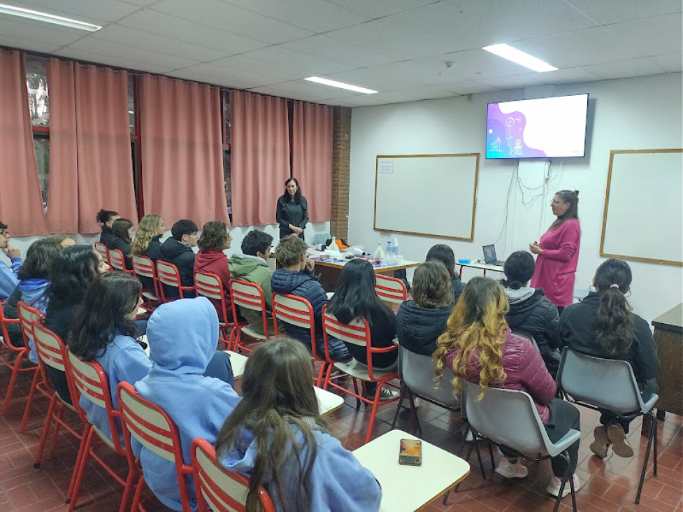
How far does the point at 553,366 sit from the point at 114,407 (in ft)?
7.44

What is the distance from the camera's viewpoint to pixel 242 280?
3.36m

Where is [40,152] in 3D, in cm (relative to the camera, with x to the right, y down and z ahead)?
(-321, -111, 507)

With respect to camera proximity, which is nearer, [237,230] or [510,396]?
[510,396]

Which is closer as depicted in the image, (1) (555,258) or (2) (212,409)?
(2) (212,409)

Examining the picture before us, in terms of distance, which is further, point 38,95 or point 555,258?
point 38,95

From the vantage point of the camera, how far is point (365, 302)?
8.47 feet

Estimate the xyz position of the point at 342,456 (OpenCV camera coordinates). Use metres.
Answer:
(0.00, 0.49, 1.18)

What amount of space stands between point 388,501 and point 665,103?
208 inches

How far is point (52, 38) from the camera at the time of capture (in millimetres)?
4234

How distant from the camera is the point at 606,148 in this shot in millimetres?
5277

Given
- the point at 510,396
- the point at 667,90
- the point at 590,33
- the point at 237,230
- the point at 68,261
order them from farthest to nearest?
the point at 237,230 > the point at 667,90 > the point at 590,33 > the point at 68,261 > the point at 510,396

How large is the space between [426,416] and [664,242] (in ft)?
11.8

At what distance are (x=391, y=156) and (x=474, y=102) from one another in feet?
4.82

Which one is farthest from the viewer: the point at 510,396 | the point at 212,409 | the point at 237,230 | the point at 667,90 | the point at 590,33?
the point at 237,230

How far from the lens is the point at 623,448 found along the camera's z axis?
8.09 feet

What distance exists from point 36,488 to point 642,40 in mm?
5020

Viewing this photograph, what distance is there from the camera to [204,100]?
611 cm

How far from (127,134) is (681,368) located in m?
5.59

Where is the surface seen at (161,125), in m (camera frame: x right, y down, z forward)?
(-2.18, -1.58, 5.77)

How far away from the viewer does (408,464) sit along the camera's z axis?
144cm

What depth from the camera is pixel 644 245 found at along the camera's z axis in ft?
16.7

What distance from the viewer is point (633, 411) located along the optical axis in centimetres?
233
